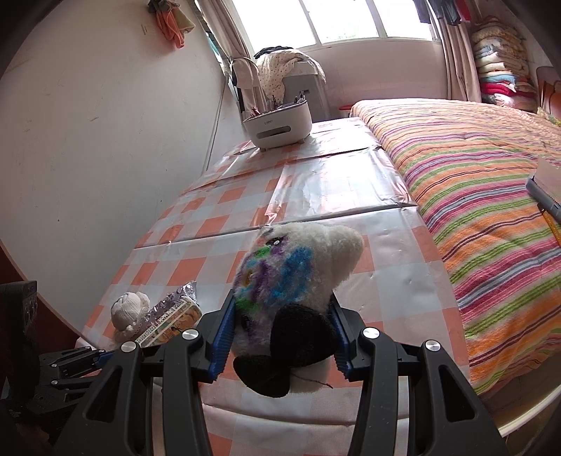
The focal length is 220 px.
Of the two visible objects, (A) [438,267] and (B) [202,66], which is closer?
(A) [438,267]

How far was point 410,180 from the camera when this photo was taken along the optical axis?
1.132ft

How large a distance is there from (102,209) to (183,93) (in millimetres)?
722

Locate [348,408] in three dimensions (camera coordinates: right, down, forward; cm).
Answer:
(4.8, 12.1, 11.2)

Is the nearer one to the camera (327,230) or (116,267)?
(327,230)

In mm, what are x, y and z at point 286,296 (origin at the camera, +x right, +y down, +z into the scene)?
(3, 26, 95)

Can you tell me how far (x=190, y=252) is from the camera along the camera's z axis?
336 mm

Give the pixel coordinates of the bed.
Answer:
[473, 210]

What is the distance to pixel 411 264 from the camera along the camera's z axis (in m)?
0.188

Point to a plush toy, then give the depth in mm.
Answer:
(298, 281), 97 mm

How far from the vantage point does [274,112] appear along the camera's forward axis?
21.77 inches

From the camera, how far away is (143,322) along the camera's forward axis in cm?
21.3

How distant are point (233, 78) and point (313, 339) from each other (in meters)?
1.623

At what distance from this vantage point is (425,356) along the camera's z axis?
0.057 metres

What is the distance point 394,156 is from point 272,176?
0.980ft

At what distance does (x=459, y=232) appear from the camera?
0.201 metres

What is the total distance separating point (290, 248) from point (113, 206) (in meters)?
0.697

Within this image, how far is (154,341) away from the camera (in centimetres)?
16.1

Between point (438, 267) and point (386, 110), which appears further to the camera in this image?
point (386, 110)
